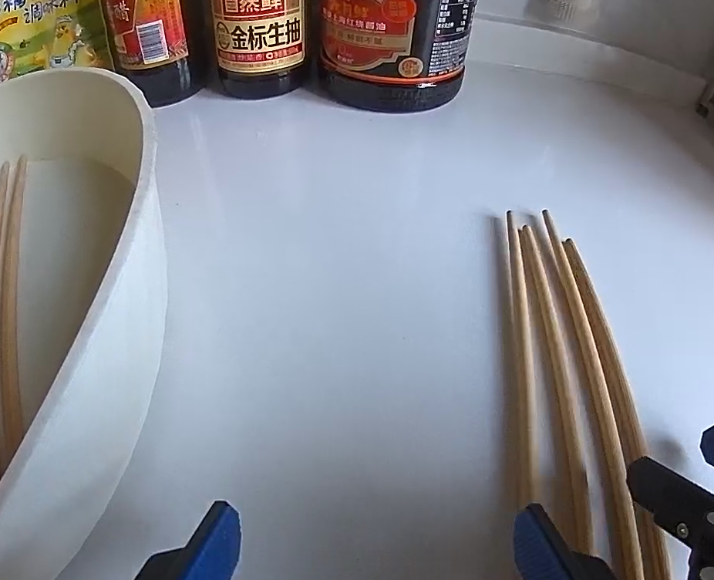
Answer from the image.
Question: How far do you reckon the point at (412,453) is from the point at (230,184)? [inches] Digits only.
Answer: 6.8

Question: Estimate the distance between the camera and the point at (92,402). [inches] Digits only.
Answer: 4.1

Question: How much distance separates the camera from the point at (399,153)? [inches] Digits only.
Answer: 10.7

